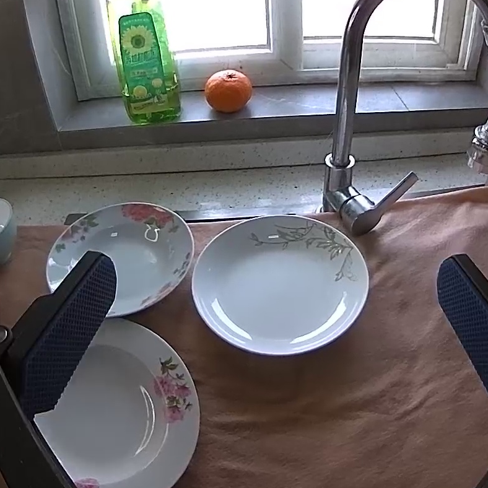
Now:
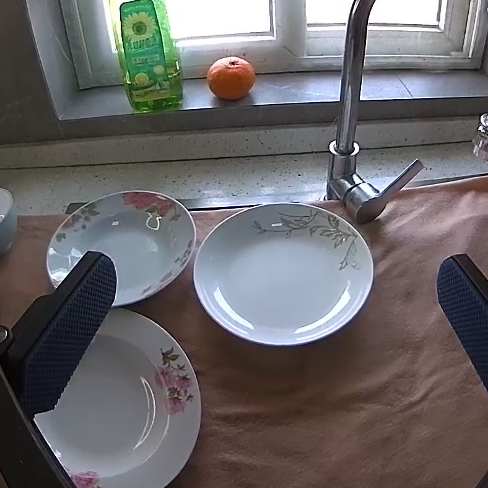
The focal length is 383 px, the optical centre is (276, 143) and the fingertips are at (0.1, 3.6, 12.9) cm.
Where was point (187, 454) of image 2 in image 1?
[186, 461]
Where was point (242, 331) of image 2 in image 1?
[240, 341]
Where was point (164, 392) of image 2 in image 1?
[163, 401]
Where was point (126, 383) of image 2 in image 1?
[125, 392]
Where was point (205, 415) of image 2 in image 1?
[204, 423]
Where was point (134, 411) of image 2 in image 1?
[133, 419]
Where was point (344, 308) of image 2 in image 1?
[339, 318]
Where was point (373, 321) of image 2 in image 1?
[368, 332]
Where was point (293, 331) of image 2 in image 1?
[290, 341]
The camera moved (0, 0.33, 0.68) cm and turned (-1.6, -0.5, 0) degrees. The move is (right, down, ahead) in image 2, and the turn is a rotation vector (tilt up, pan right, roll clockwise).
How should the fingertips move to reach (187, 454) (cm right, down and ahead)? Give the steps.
In image 1: (186, 461)
Lens distortion: too large to triangulate
Depth by eye ≈ 21.6 cm
Right of the camera ≈ -6.8 cm
Down from the camera ≈ 23.8 cm
From the fingertips = (right, down, depth) - fingertips = (-6.8, 23.8, 21.6) - (0.1, 3.6, 12.9) = (-6.9, 20.2, 8.7) cm
Is that point where the fingertips would close? no
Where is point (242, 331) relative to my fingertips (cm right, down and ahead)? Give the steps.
In image 1: (240, 341)
Lens distortion: too large to triangulate
Depth by eye ≈ 31.4 cm
Right of the camera ≈ -3.0 cm
Down from the camera ≈ 16.8 cm
From the fingertips = (right, down, depth) - fingertips = (-3.0, 16.8, 31.4) - (0.1, 3.6, 12.9) = (-3.1, 13.2, 18.5) cm
Is that point where the fingertips would close? no
